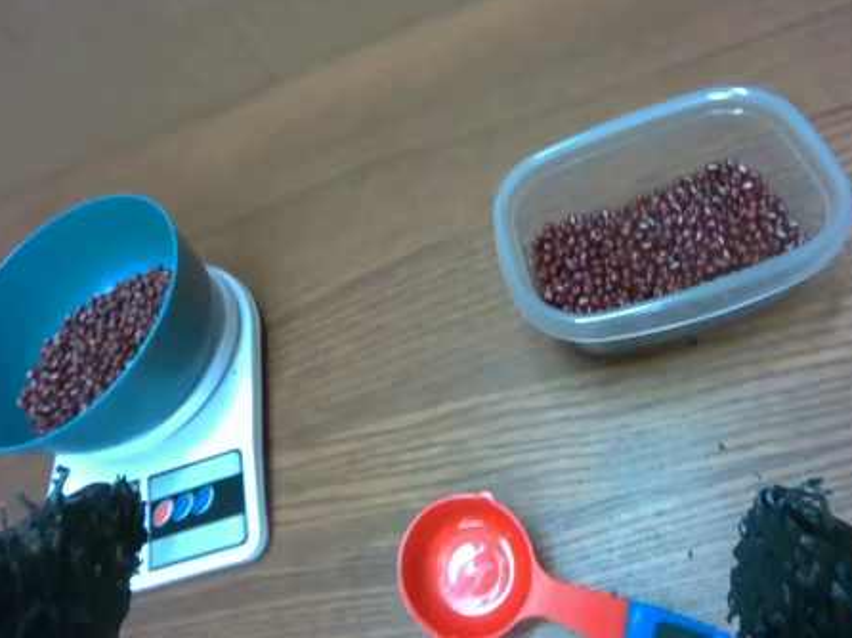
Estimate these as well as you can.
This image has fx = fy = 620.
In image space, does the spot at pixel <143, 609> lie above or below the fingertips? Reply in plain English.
In the photo, the spot at pixel <143, 609> is below the fingertips.
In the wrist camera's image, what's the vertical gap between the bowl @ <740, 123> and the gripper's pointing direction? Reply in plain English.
1.7 cm up in the wrist view.
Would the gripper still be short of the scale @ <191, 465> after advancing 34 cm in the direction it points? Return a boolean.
False
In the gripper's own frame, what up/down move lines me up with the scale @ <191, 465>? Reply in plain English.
It's 18.2 cm down in the gripper's frame.
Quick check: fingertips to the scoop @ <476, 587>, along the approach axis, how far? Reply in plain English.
Approx. 14.2 cm.
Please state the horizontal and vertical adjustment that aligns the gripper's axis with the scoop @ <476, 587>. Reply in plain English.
You'd move 1.3 cm right and 18.5 cm down.
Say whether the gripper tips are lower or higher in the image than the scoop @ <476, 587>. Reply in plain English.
In the image, the gripper tips appear higher than the scoop @ <476, 587>.
